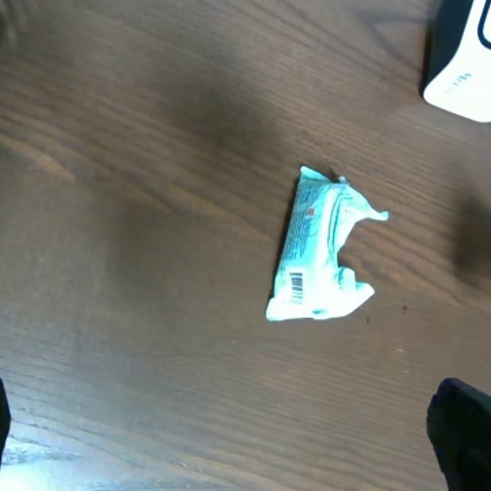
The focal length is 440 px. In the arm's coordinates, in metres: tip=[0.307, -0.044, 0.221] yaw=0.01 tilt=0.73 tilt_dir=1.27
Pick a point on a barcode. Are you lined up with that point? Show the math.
Barcode: pixel (296, 277)
Spot straight below the gripper: (125, 365)
Gap right in the picture: about 0.122 m
Gap up in the picture: about 0.066 m
Picture right, in the arm's axes = (cos(yaw), sin(yaw)) = (cos(0.01), sin(0.01)) = (1.000, 0.010)
Picture up, in the arm's axes = (-sin(yaw), cos(yaw)) = (-0.010, 1.000)
Move = gap right * picture right + gap up * picture up = 0.122 * (1.000, 0.010) + 0.066 * (-0.010, 1.000) = (0.121, 0.067) m
Goal = tip + move = (0.307, -0.044) + (0.121, 0.067) = (0.428, 0.023) m
Distance to move = sqrt(0.121^2 + 0.067^2) = 0.138 m
Lined up (within 0.02 m)? 0.138 >= 0.02, so no
